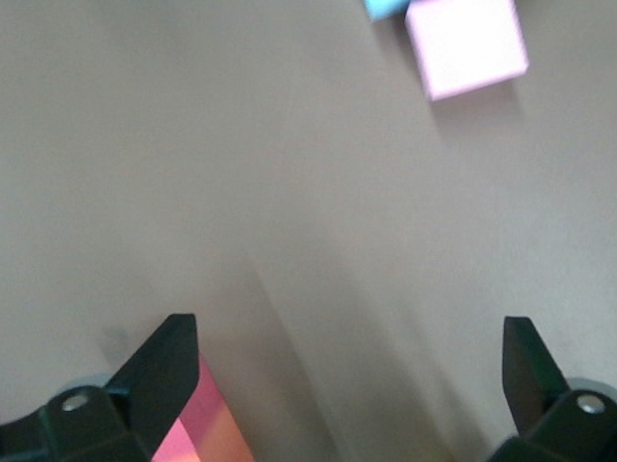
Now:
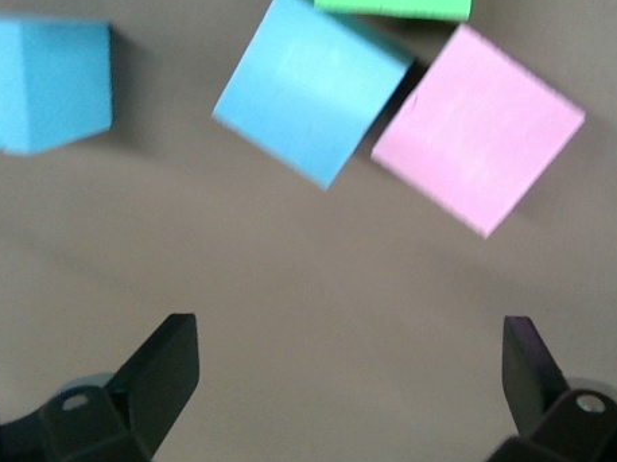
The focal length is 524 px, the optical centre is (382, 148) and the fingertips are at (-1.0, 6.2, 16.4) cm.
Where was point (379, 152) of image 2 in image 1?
[415, 15]
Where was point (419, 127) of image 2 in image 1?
[450, 13]
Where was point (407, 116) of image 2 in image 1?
[447, 4]
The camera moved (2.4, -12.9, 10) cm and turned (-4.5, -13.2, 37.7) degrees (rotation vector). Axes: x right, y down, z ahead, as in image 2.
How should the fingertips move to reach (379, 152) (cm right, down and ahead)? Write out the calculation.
Match in image 1: (415, 15)
Lens distortion: small
Corrected for the turn = (415, 15) rotated by (4.5, 13.2, -37.7) degrees = (426, -62)
Disparity in y = -62 − 152 = -214 px
Pixels from centre = -62 − 148 = -210 px
Depth = (focal length × move down − pixels from centre × move ahead) / disparity = (524 × (-12.9) − (-210) × 10) / (-214) = (-6759.6 − (-2100)) / (-214) = -4659.6 / (-214) = 21.8 cm
Right of the camera = (x − centre x) × depth / focal length = (379 − 382) × 21.8 / 524 = -0.1 cm
Down from the camera = (y − centre y) × depth / focal length = (152 − 148) × 21.8 / 524 = 0.2 cm
From the fingertips = (right, down, depth) − fingertips = (-0.1, 0.2, 21.8) − (-1.0, 6.2, 16.4) = (0.9, -6.0, 5.4) cm
Between the fingers? no
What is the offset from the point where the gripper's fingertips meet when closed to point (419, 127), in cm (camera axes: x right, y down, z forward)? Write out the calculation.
Match in image 1: (450, 13)
Lens distortion: small
Corrected for the turn = (450, 13) rotated by (4.5, 13.2, -37.7) degrees = (454, -89)
Disparity in y = -89 − 127 = -216 px
Pixels from centre = -89 − 148 = -237 px
Depth = (focal length × move down − pixels from centre × move ahead) / disparity = (524 × (-12.9) − (-237) × 10) / (-216) = (-6759.6 − (-2370)) / (-216) = -4389.6 / (-216) = 20.3 cm
Right of the camera = (x − centre x) × depth / focal length = (419 − 382) × 20.3 / 524 = 1.4 cm
Down from the camera = (y − centre y) × depth / focal length = (127 − 148) × 20.3 / 524 = -0.8 cm
From the fingertips = (right, down, depth) − fingertips = (1.4, -0.8, 20.3) − (-1.0, 6.2, 16.4) = (2.4, -7.0, 3.9) cm
Between the fingers? no
